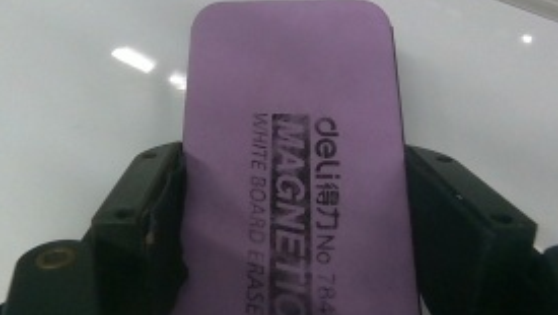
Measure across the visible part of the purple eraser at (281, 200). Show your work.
Physical size ≈ 4.2 cm
Edges: (187, 200), (406, 200)
Size in pixels = 406 - 187 = 219 px
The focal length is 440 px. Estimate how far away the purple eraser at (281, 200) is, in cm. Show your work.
Depth = focal length × physical size / size in pixels = 440 × 4.2 / 219 = 8.4 cm
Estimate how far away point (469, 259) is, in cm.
6.8
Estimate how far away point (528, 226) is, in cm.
6.4
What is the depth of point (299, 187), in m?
0.084
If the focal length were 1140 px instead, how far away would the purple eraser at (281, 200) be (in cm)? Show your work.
Depth = focal length × physical size / size in pixels = 1140 × 4.2 / 219 = 21.9 cm
